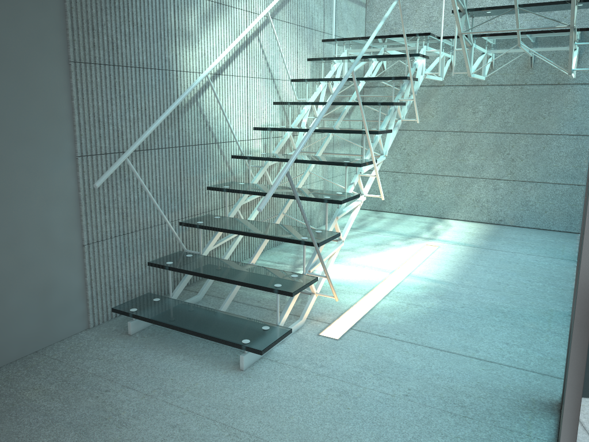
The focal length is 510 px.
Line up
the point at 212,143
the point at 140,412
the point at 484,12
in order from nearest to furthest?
the point at 140,412 → the point at 212,143 → the point at 484,12

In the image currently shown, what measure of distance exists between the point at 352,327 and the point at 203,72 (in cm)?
163

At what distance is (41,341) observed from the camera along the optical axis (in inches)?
86.3

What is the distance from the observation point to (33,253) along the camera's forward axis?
212cm

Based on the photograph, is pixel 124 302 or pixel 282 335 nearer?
pixel 282 335

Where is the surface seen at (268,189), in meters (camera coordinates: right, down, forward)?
(-0.14, -0.08, 2.80)

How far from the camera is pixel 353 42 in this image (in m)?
3.89

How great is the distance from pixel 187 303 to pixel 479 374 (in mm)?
1318

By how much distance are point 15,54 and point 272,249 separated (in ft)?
7.16

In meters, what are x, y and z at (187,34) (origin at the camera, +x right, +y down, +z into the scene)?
(-0.58, -0.92, 2.76)

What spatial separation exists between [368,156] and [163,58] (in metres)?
1.25

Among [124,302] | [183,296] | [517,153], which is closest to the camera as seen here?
[124,302]

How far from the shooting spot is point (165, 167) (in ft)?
8.91

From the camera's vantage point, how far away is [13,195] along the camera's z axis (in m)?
2.02

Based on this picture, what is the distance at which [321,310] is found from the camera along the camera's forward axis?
2.62 m

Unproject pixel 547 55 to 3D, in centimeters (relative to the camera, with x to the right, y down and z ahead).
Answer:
(205, -120, 413)

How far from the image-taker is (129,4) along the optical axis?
2402 millimetres

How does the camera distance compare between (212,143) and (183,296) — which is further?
(212,143)

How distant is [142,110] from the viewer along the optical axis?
8.32ft

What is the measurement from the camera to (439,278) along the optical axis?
10.2 ft

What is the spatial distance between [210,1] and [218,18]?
0.36 ft

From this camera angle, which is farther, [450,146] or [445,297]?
[450,146]

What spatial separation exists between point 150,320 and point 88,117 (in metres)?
0.94
